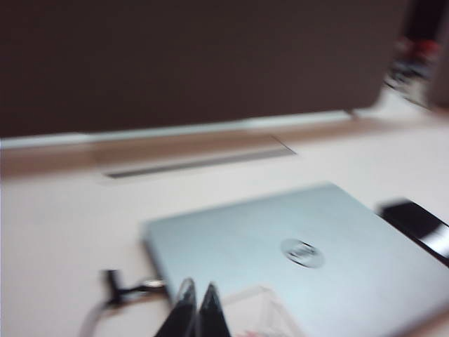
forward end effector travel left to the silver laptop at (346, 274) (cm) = 19.4
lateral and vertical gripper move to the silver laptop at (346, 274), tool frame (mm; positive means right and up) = [+138, -198]
